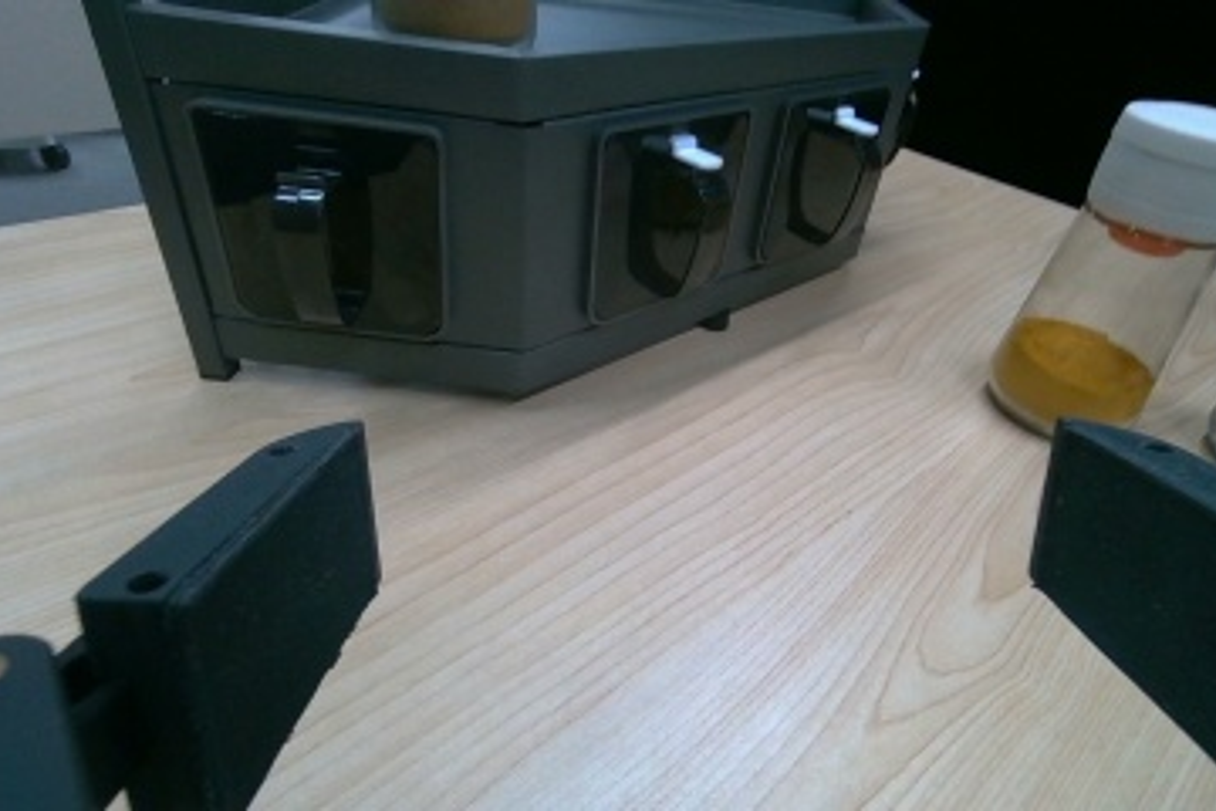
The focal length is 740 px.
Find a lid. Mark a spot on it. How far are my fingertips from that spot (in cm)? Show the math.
Where the fingertips would meet: pixel (688, 455), depth: about 11.4 cm
Lid: pixel (1194, 160), depth: about 29.6 cm
Forward = object depth - fingertip depth = 29.6 - 11.4 = 18.2 cm
Right of the fingertips: about 22.2 cm
Down from the fingertips: about -10.8 cm
Total distance = sqrt(forward^2 + right^2 + down^2) = sqrt(18.2^2 + 22.2^2 + (-10.8)^2) = 30.7 cm
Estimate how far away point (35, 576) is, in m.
0.26
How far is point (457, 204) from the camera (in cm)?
30.0
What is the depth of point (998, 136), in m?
0.87
